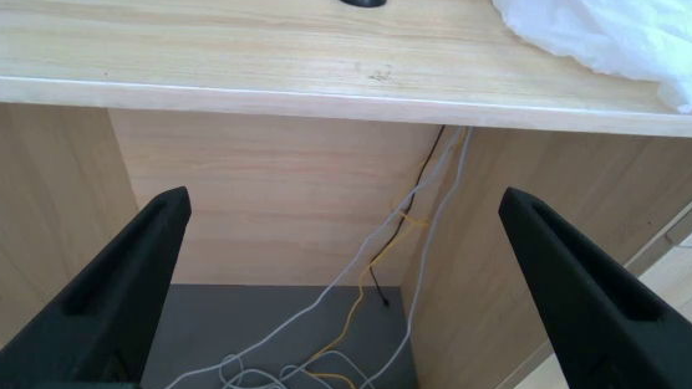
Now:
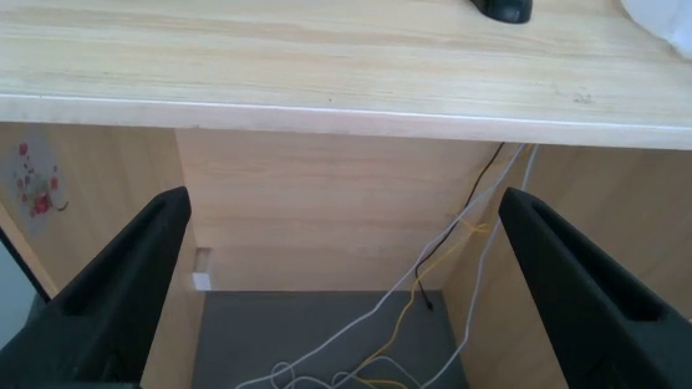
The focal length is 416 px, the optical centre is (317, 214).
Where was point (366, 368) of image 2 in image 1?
[316, 362]
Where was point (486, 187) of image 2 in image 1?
[429, 181]
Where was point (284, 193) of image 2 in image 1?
[227, 184]
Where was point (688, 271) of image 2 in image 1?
hidden
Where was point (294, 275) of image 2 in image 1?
[248, 268]
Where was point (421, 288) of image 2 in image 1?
[376, 285]
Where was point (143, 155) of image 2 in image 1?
[59, 141]
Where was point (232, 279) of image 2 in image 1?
[186, 270]
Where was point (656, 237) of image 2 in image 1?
hidden
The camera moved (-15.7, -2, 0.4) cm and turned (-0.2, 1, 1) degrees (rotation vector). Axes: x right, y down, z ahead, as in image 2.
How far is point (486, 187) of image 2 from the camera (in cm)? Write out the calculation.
Match in image 1: (429, 181)
Lens distortion: small
Corrected for the turn = (429, 181) rotated by (0.2, -1, -1) degrees = (421, 178)
Parallax in x = 421 - 486 = -65 px
Pixels from centre = 421 - 317 = 104 px
Depth = (focal length * move right - pixels from centre * move ahead) / parallax = (416 * (-15.7) - 104 * 0.4) / (-65) = (-6531.2 - 41.6) / (-65) = -6572.8 / (-65) = 101.1 cm
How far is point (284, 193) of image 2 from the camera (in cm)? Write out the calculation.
Match in image 1: (227, 184)
Lens distortion: small
Corrected for the turn = (227, 184) rotated by (0.2, -1, -1) degrees = (219, 184)
Parallax in x = 219 - 284 = -65 px
Pixels from centre = 219 - 317 = -98 px
Depth = (focal length * move right - pixels from centre * move ahead) / parallax = (416 * (-15.7) - (-98) * 0.4) / (-65) = (-6531.2 - (-39.2)) / (-65) = -6492 / (-65) = 99.9 cm
